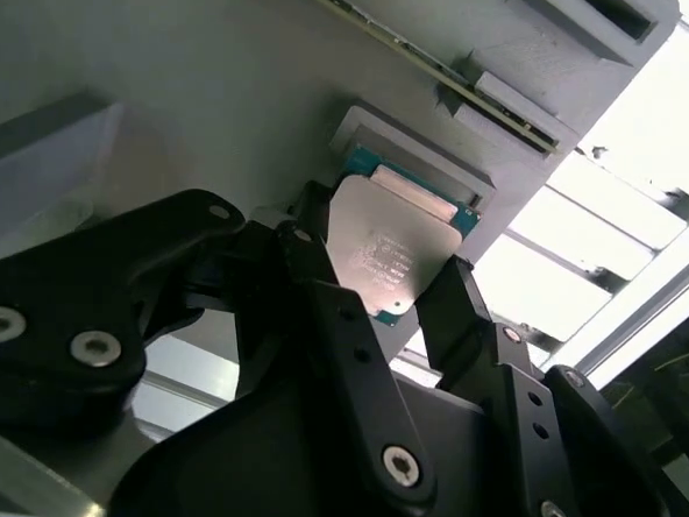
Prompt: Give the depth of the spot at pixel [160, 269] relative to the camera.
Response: 8.6 cm

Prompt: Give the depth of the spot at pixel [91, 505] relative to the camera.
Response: 5.3 cm

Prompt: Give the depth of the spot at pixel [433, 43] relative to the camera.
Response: 14.3 cm

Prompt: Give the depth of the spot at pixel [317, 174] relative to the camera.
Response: 16.8 cm

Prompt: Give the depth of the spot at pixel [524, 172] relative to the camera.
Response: 16.3 cm

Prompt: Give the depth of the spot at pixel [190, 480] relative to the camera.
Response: 5.6 cm

